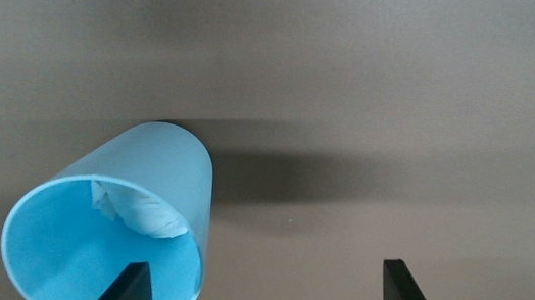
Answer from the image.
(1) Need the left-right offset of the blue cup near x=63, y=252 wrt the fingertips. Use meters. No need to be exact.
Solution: left by 0.09 meters
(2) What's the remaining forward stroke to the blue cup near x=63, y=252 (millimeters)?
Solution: 15 millimeters
